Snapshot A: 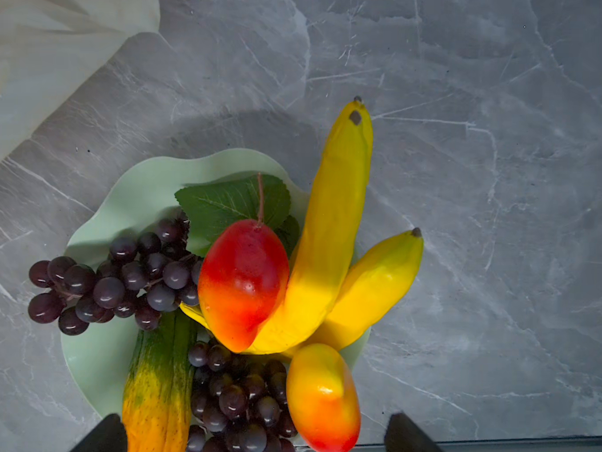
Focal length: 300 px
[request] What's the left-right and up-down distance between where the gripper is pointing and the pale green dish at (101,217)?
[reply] Left by 10.4 cm and up by 2.0 cm
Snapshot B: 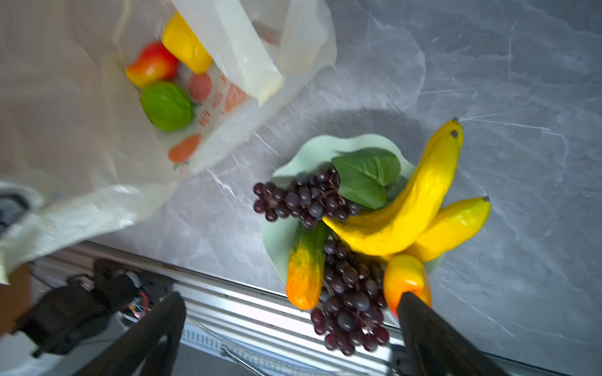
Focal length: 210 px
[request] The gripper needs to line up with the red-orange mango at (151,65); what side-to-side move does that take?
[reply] Left by 21.5 cm
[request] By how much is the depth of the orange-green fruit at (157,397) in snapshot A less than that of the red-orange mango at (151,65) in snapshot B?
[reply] 12.3 cm
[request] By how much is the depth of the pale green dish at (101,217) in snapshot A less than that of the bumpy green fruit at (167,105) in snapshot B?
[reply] 12.0 cm
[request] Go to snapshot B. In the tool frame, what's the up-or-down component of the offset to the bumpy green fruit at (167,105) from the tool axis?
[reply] Up by 4.0 cm
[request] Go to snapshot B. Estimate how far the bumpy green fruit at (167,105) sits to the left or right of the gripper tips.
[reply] Left by 18.9 cm
